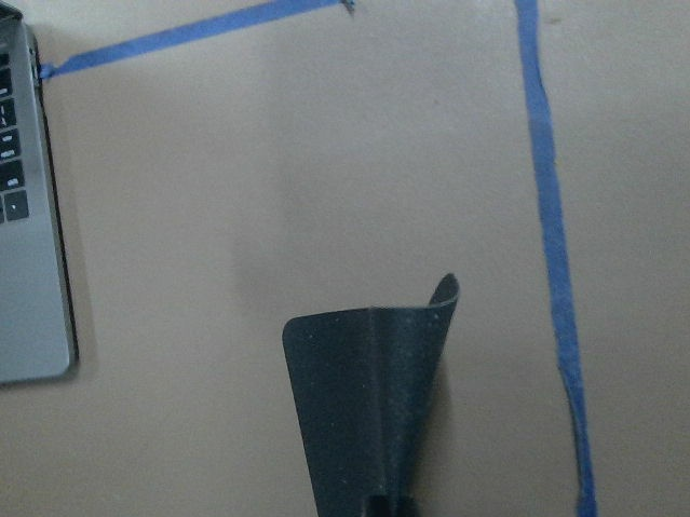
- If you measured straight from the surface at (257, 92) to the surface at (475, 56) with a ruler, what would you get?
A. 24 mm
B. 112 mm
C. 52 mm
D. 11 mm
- B. 112 mm
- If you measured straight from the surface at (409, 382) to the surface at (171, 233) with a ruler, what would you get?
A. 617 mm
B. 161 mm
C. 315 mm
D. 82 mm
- B. 161 mm
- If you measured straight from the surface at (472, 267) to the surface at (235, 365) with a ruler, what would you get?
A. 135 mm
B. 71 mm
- A. 135 mm
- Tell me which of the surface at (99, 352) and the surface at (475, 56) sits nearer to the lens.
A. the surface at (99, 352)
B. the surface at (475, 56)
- B. the surface at (475, 56)
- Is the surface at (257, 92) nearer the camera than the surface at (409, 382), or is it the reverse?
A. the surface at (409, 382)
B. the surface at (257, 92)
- A. the surface at (409, 382)
